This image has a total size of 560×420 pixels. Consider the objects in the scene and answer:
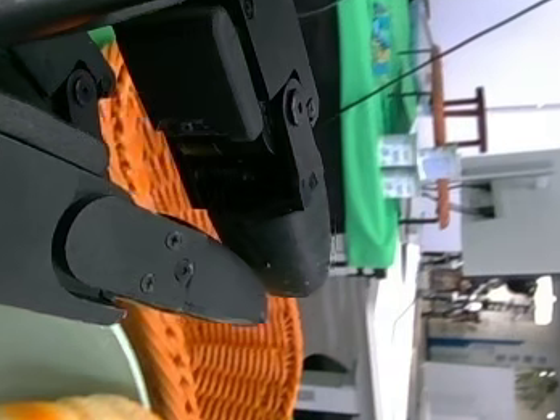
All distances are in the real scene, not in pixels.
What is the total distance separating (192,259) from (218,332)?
35.5cm

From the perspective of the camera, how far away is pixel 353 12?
2.892ft

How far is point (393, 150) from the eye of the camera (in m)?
1.02

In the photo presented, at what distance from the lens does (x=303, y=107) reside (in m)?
0.14

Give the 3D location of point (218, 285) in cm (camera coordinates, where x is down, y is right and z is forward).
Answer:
(1.6, -1.3, 13.4)

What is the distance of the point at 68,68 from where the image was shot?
122mm

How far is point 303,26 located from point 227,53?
819 mm

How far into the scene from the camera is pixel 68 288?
0.343 feet

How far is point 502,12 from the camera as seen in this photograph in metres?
1.91

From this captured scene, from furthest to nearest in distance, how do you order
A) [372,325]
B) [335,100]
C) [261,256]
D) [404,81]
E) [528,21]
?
[528,21] → [404,81] → [372,325] → [335,100] → [261,256]

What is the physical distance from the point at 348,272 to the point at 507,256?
0.45 meters

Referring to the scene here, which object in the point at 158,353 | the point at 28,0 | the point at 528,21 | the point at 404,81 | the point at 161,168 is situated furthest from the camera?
the point at 528,21

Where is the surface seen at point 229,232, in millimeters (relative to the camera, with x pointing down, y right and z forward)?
(5, -12, 145)

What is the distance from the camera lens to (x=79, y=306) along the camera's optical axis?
105mm

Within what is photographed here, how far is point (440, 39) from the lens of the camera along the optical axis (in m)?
2.00

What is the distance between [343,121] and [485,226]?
0.63m

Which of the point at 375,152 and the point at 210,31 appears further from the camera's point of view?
the point at 375,152

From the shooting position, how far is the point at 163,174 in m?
0.42

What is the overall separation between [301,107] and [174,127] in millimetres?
29

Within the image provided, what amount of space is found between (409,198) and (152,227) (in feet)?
4.32

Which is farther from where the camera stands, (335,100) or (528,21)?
(528,21)

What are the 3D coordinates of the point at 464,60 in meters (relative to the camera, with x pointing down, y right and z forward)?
(-0.470, 0.576, 1.968)
